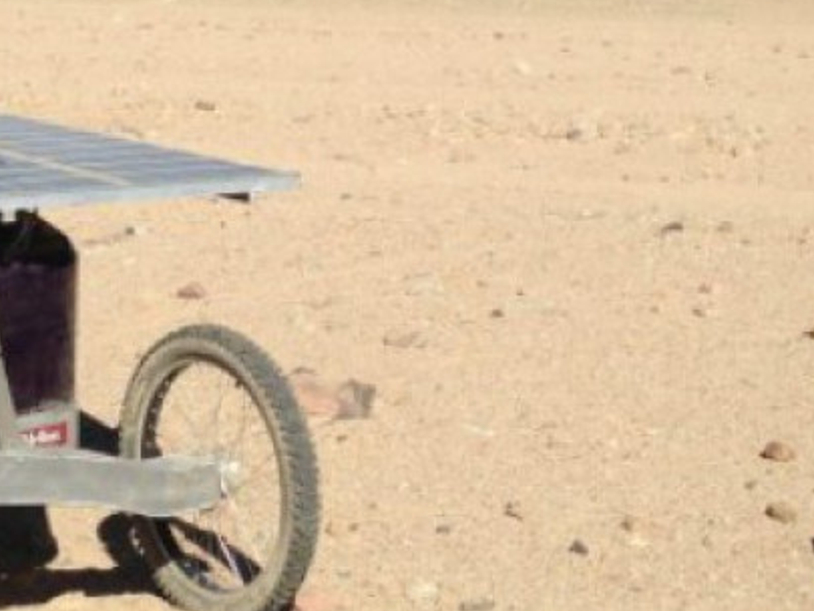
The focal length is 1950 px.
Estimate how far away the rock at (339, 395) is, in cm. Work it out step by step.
Edge pixels: (291, 382), (377, 398)
Actual size ≈ 33.3 cm
Apparent size = √((377 - 291)² + (398 - 382)²) = 87 px
Depth = focal length · actual size / apparent size = 1950 · 33.3 / 87 = 746.4 cm
